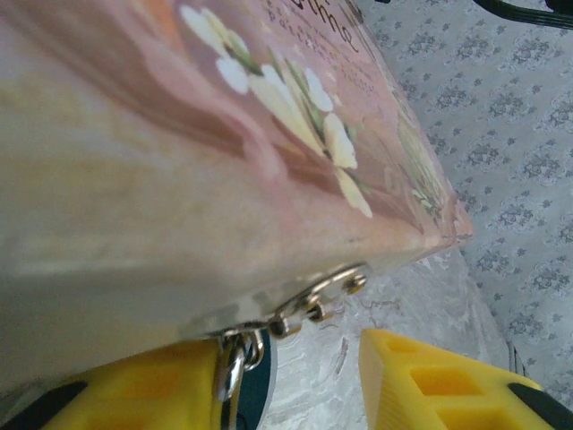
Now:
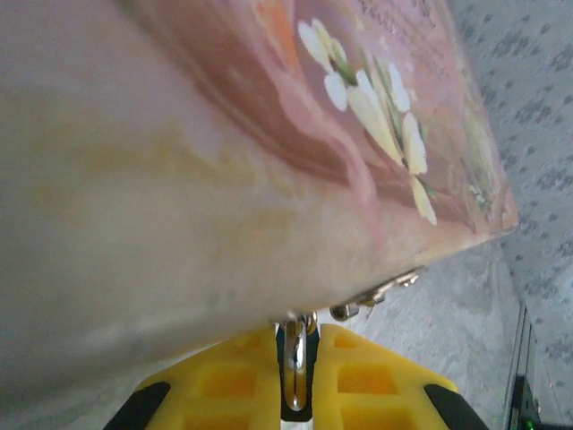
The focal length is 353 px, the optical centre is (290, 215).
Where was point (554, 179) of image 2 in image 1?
[514, 215]
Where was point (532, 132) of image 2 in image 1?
[485, 173]
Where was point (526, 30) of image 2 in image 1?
[461, 84]
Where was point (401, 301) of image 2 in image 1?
hidden
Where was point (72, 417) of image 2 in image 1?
out of view
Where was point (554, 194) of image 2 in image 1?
[517, 230]
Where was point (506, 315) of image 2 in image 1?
[495, 359]
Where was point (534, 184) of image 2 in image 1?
[496, 222]
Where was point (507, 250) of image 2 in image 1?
[484, 290]
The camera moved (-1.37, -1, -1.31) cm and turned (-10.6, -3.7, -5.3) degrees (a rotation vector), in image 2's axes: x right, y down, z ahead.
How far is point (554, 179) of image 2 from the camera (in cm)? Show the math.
Same point in image 1: (514, 215)
Lens distortion: small
Without the rotation = (514, 215) rotated by (10.6, 3.7, 5.3) degrees = (552, 171)
Disparity in y = 171 − 179 = -8 px, too small to triangulate
Depth ≈ 56.5 cm
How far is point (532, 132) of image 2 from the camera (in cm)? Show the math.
Same point in image 1: (485, 173)
Lens distortion: small
Without the rotation = (485, 173) rotated by (10.6, 3.7, 5.3) degrees = (530, 123)
Disparity in y = 123 − 132 = -9 px, too small to triangulate
Depth ≈ 57.2 cm
